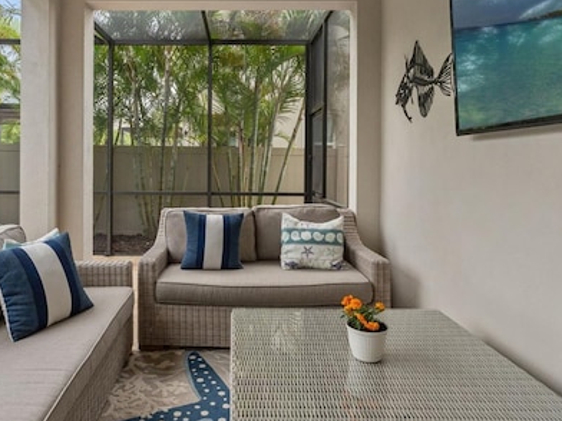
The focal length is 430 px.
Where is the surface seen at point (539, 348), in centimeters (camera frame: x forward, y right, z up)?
(171, 92, -49)

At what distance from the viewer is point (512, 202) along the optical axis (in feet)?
6.04

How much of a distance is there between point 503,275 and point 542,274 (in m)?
0.25

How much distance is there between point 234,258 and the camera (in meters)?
2.99

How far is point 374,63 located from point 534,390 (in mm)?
2640

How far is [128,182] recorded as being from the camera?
16.3 feet

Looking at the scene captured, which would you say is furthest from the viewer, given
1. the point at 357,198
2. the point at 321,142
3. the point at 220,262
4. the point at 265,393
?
the point at 321,142

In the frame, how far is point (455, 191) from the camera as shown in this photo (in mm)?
2304

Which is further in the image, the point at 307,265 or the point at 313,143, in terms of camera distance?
the point at 313,143

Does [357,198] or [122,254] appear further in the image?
[122,254]

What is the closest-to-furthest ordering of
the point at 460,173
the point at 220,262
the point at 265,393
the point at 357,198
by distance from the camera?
the point at 265,393
the point at 460,173
the point at 220,262
the point at 357,198

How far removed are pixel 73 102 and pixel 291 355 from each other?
2755 millimetres

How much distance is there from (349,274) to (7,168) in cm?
371

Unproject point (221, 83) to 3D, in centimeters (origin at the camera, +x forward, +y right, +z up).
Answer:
(490, -72, 151)

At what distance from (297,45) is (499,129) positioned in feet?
12.0

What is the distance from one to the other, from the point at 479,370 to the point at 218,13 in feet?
12.6

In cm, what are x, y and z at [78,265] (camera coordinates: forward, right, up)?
(251, -124, -34)

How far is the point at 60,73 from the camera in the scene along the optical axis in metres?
3.20

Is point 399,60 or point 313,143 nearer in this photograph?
point 399,60

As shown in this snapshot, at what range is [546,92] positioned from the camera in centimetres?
151

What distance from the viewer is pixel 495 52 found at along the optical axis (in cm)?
173

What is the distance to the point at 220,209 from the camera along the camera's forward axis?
337cm

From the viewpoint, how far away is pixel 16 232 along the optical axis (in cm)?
234
